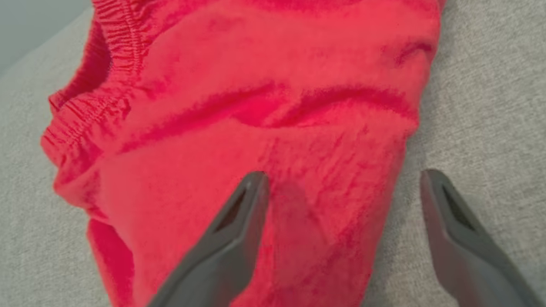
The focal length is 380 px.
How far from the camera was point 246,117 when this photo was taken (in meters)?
0.158

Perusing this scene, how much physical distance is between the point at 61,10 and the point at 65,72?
0.468m

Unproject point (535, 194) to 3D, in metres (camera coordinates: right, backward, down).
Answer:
(0.088, -0.115, 0.014)

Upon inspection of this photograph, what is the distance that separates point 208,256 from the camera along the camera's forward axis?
81 millimetres

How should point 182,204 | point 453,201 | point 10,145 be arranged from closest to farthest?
point 453,201, point 182,204, point 10,145

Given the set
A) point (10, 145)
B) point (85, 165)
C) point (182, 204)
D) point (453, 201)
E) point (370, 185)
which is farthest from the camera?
point (10, 145)

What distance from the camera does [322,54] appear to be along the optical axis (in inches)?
5.82

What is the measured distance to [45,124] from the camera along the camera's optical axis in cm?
28.7

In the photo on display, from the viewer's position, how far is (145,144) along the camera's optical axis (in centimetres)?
17.2

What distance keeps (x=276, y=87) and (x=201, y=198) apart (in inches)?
2.04

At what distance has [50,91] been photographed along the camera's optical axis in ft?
0.994

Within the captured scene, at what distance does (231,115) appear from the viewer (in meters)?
0.161

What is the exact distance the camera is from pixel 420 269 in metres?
0.127

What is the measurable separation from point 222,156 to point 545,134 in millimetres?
118

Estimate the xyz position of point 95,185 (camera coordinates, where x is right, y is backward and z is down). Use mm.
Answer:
(-77, -179, 14)

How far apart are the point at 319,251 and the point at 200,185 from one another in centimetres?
5.3

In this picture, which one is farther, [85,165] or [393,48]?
[85,165]

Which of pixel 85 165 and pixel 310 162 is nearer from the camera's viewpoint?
pixel 310 162

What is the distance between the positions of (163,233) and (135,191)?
0.080ft

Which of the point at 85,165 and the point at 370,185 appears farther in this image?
the point at 85,165

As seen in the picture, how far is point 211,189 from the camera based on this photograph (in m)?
0.148

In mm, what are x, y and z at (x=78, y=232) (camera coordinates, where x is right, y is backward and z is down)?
(-106, -225, 44)

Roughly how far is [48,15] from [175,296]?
763 millimetres
